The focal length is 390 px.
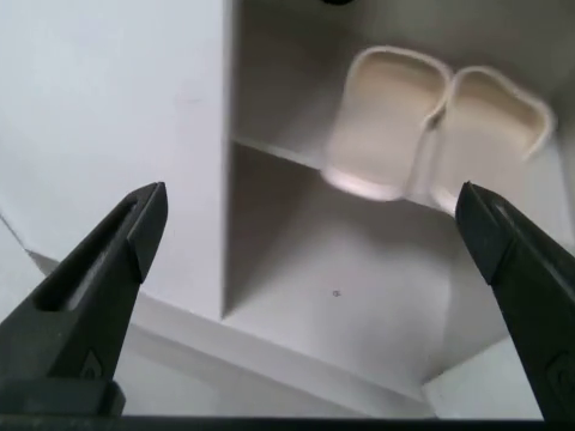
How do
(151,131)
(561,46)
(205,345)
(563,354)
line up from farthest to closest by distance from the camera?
(205,345)
(561,46)
(151,131)
(563,354)

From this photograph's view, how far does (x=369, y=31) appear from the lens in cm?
45.3

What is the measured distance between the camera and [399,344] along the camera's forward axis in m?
0.476

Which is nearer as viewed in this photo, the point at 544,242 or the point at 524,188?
the point at 544,242

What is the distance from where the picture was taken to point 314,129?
1.205 ft

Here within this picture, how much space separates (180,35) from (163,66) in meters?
0.026

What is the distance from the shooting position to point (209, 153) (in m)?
0.269

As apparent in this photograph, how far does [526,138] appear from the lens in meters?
0.370

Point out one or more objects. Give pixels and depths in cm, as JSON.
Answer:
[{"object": "bottom shelf", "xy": [350, 287], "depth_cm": 51.2}]

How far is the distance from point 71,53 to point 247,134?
153 millimetres

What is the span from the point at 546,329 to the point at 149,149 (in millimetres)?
268

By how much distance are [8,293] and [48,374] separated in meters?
0.685

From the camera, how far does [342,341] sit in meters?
0.474

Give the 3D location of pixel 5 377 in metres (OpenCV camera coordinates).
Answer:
(-0.046, 0.026, 0.063)

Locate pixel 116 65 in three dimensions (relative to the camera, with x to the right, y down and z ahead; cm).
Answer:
(-10.6, -9.3, 24.1)

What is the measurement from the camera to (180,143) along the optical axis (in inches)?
10.69

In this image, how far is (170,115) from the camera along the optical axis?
256mm

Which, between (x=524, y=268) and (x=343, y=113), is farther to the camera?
(x=343, y=113)
